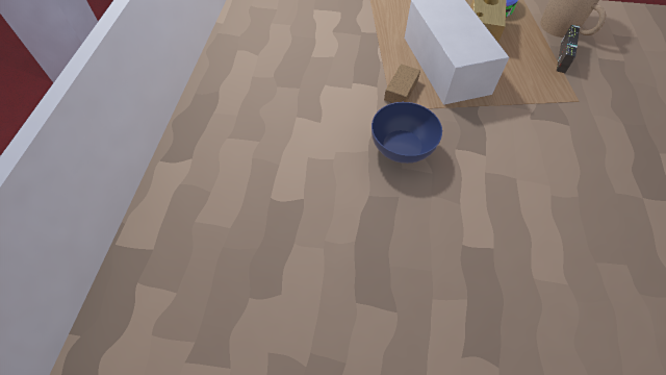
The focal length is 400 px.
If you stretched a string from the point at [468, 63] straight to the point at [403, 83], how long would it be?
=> 10.9 centimetres
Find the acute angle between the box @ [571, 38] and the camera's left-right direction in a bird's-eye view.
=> 67 degrees
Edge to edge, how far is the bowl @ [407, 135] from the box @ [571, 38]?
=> 29.6 centimetres
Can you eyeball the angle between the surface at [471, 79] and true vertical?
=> 0 degrees
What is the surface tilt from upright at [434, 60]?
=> 0 degrees
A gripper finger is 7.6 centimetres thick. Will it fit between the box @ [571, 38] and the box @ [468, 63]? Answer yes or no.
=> yes
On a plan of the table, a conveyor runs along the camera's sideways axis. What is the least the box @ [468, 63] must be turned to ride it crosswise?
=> 16 degrees
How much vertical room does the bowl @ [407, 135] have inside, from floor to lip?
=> 4.2 centimetres
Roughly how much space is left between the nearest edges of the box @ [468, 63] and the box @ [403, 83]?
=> 1.9 centimetres
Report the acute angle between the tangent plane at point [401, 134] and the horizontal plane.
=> 3 degrees
